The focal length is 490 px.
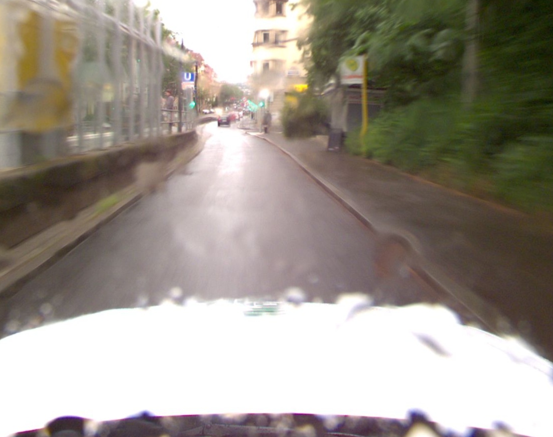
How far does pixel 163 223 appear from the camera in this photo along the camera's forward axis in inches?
277

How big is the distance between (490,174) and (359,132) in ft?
31.8

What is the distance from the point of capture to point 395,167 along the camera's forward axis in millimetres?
13512

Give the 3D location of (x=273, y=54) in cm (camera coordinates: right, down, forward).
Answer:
(-35, -1683, 4874)

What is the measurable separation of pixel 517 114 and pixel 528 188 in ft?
7.10

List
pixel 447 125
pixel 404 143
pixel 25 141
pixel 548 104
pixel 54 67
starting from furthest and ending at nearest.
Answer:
pixel 404 143
pixel 447 125
pixel 548 104
pixel 54 67
pixel 25 141

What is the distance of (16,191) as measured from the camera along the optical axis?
5.09 metres

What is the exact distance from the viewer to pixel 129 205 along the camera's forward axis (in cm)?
834

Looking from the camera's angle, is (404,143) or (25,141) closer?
(25,141)

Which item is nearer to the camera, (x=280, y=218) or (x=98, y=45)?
(x=280, y=218)

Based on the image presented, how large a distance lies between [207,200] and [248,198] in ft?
2.69

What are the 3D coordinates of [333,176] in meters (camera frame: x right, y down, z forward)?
(1.33, -1.03, 11.85)

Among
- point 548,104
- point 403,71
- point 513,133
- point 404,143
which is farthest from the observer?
point 403,71

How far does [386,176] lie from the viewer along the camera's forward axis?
1173 cm

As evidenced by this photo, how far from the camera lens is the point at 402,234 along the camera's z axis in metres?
6.09

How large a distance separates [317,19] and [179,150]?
7447 millimetres

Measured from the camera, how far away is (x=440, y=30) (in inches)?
639

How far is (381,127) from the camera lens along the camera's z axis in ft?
48.0

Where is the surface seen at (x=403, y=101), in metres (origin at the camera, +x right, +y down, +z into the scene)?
(4.72, -4.31, 18.09)

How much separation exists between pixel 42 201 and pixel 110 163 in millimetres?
2746

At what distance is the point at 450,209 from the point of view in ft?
25.0

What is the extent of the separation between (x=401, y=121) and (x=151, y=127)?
711 cm
